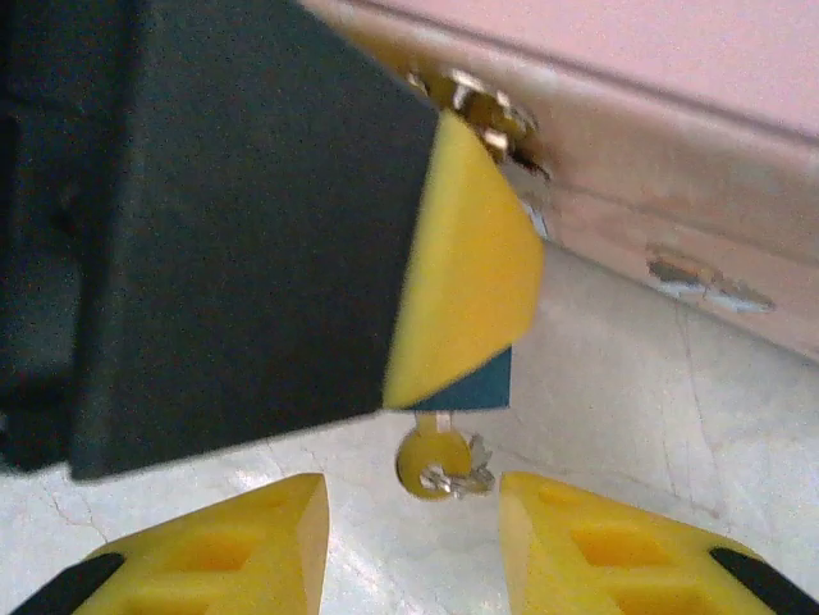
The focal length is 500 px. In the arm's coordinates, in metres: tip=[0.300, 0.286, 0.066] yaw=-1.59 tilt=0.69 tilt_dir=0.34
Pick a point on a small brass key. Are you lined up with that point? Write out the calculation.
Small brass key: pixel (435, 463)
Going straight down, the gripper lands at: (424, 490)
Error right in the image: about 0.002 m
Error up in the image: about 0.005 m
Image right, in the arm's axes = (cos(yaw), sin(yaw)) = (cos(-1.59), sin(-1.59)) = (-0.019, -1.000)
Image up, in the arm's axes = (-sin(yaw), cos(yaw)) = (1.000, -0.019)
Move = error right * image right + error up * image up = 0.002 * (-0.019, -1.000) + 0.005 * (1.000, -0.019) = (0.005, -0.002) m
Goal = tip + move = (0.300, 0.286) + (0.005, -0.002) = (0.305, 0.284) m
Distance to move = sqrt(0.005^2 + (-0.002)^2) = 0.005 m
Lined up (within 0.02 m)? 0.005 < 0.02, so yes
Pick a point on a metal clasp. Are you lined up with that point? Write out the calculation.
Metal clasp: pixel (480, 108)
Going straight down, the gripper lands at: (424, 490)
Error right in the image: about 0.019 m
Error up in the image: about 0.061 m
Image right, in the arm's axes = (cos(yaw), sin(yaw)) = (cos(-1.59), sin(-1.59)) = (-0.019, -1.000)
Image up, in the arm's axes = (-sin(yaw), cos(yaw)) = (1.000, -0.019)
Move = error right * image right + error up * image up = 0.019 * (-0.019, -1.000) + 0.061 * (1.000, -0.019) = (0.061, -0.020) m
Goal = tip + move = (0.300, 0.286) + (0.061, -0.020) = (0.361, 0.266) m
Distance to move = sqrt(0.061^2 + (-0.020)^2) = 0.064 m
Lined up (within 0.02 m)? 0.064 >= 0.02, so no
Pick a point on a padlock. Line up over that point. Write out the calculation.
Padlock: pixel (476, 382)
Going straight down, the gripper lands at: (424, 490)
Error right in the image: about 0.013 m
Error up in the image: about 0.021 m
Image right, in the arm's axes = (cos(yaw), sin(yaw)) = (cos(-1.59), sin(-1.59)) = (-0.019, -1.000)
Image up, in the arm's axes = (-sin(yaw), cos(yaw)) = (1.000, -0.019)
Move = error right * image right + error up * image up = 0.013 * (-0.019, -1.000) + 0.021 * (1.000, -0.019) = (0.021, -0.013) m
Goal = tip + move = (0.300, 0.286) + (0.021, -0.013) = (0.321, 0.273) m
Distance to move = sqrt(0.021^2 + (-0.013)^2) = 0.025 m
Lined up before the move (within 0.02 m)? 0.025 >= 0.02, so no
